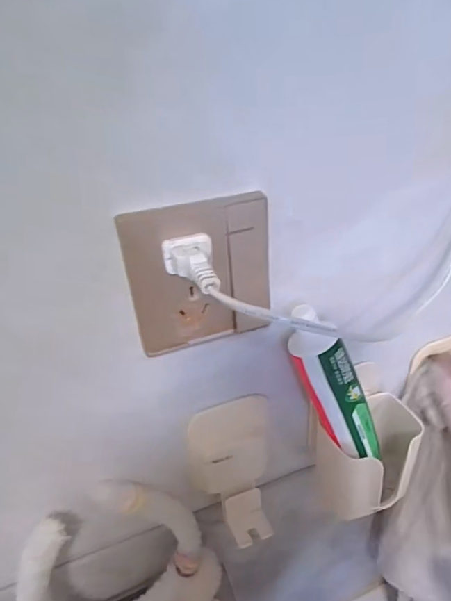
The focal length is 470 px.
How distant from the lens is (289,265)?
308mm

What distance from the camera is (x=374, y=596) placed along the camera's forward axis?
0.603 metres

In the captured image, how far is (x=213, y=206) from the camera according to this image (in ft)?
0.866

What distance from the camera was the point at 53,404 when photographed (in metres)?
0.323

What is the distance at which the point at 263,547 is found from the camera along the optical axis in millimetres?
464

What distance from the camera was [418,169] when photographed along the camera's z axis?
0.308 meters

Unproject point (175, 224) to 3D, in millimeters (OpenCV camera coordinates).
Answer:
(-26, -40, 261)

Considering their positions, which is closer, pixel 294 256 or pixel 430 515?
pixel 294 256

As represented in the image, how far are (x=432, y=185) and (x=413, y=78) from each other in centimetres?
6.9

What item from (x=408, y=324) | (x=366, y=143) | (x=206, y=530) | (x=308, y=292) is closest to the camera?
(x=366, y=143)

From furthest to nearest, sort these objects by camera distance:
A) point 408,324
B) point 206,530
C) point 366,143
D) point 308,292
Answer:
point 206,530
point 408,324
point 308,292
point 366,143

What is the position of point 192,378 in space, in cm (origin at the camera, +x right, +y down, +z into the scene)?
(-2.3, 5.4, 32.0)

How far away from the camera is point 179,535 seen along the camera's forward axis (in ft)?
1.240

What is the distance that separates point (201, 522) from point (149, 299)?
25.3cm

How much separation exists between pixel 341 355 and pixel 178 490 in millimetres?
173

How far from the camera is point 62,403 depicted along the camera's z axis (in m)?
0.324

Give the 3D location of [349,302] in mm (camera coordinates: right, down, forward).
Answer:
(93, 2, 343)

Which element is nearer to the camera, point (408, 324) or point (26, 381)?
point (26, 381)

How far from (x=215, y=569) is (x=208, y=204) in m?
0.323

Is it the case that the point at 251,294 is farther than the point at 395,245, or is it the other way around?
the point at 395,245

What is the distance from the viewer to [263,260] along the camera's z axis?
293mm

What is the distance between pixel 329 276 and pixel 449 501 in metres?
0.277

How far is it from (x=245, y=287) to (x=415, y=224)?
0.441ft
